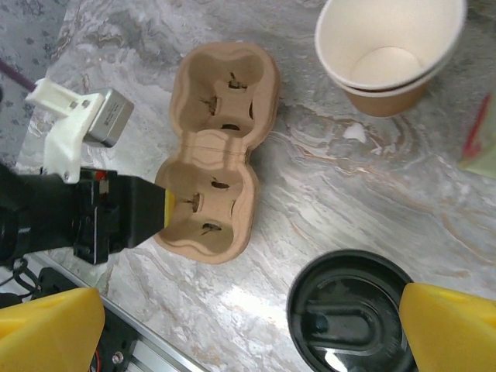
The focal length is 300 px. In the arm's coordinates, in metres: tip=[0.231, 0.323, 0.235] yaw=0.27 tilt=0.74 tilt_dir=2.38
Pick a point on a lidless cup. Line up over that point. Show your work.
Lidless cup: at (387, 54)
Where the gripper would land: (326, 268)
Error right in the picture: about 0.051 m
Error up in the picture: about 0.183 m
Picture right, in the arm's axes = (cos(yaw), sin(yaw)) = (cos(0.27), sin(0.27)) = (0.964, 0.267)
Picture up, in the arm's axes = (-sin(yaw), cos(yaw)) = (-0.267, 0.964)
Move = error right * picture right + error up * picture up = 0.051 * (0.964, 0.267) + 0.183 * (-0.267, 0.964) = (0.000, 0.190) m
Target = tip + move = (0.231, 0.323) + (0.000, 0.190) = (0.231, 0.513) m
Length of the move = sqrt(0.000^2 + 0.190^2) = 0.190 m
Lined up to begin with (within 0.02 m)? 0.190 >= 0.02, so no
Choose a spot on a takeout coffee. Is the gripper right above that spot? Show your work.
Takeout coffee: at (349, 318)
Where the gripper would land: (326, 268)
Error right in the picture: about 0.012 m
Error up in the picture: about -0.029 m
Picture right, in the arm's axes = (cos(yaw), sin(yaw)) = (cos(0.27), sin(0.27)) = (0.964, 0.267)
Picture up, in the arm's axes = (-sin(yaw), cos(yaw)) = (-0.267, 0.964)
Move = error right * picture right + error up * picture up = 0.012 * (0.964, 0.267) + (-0.029) * (-0.267, 0.964) = (0.019, -0.025) m
Target = tip + move = (0.231, 0.323) + (0.019, -0.025) = (0.250, 0.298) m
Length of the move = sqrt(0.019^2 + (-0.025)^2) = 0.031 m
Lined up (within 0.02 m)? 0.031 >= 0.02, so no
